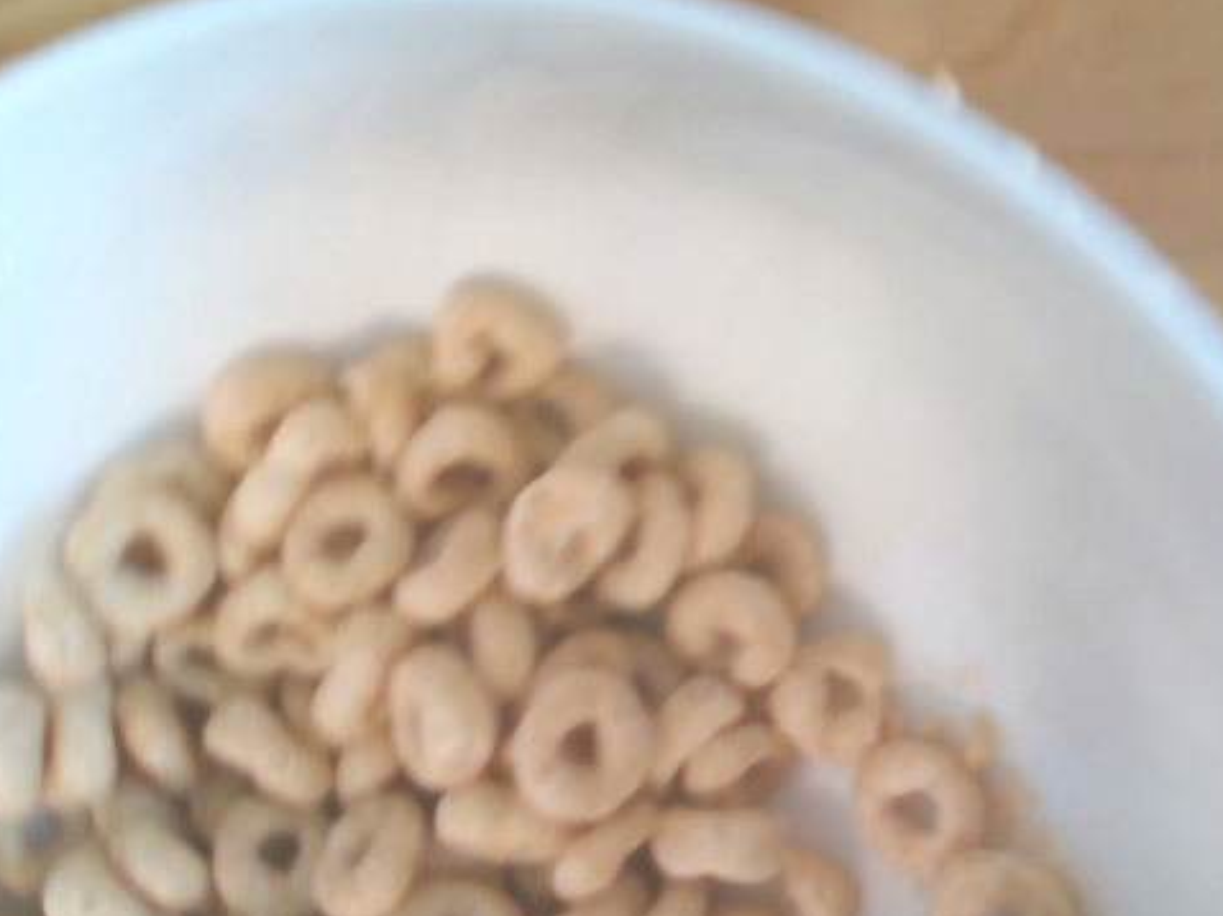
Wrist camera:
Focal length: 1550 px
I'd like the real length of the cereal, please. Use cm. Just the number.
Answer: 1.0
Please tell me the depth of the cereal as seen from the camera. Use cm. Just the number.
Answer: 16.7
